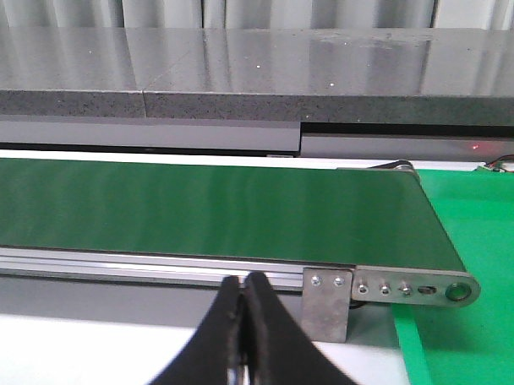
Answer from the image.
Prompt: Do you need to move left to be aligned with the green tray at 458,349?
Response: No.

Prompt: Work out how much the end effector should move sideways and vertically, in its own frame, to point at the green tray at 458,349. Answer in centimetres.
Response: Right 15.4 centimetres, down 14.4 centimetres.

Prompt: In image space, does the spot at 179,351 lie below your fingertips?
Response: Yes.

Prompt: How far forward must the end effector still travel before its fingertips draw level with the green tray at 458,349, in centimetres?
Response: Roughly 15.0 centimetres.

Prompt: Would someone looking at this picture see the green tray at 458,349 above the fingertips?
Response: No.

